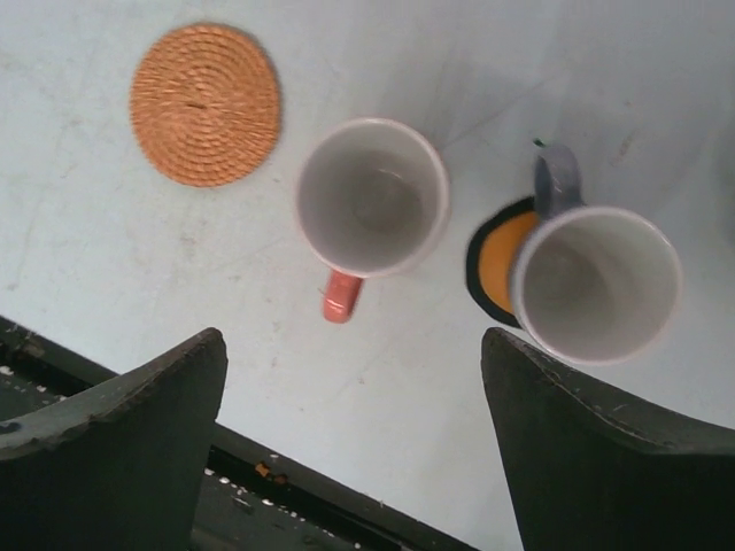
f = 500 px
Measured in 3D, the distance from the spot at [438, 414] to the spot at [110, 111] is 29.1 centimeters.
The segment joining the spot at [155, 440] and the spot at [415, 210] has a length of 22.0 centimeters.
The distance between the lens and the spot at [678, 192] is 29.0 centimeters.
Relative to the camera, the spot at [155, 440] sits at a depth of 9.7 centimeters.
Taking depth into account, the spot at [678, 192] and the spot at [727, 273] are 5.6 centimeters apart.
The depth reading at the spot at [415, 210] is 29.3 centimeters.
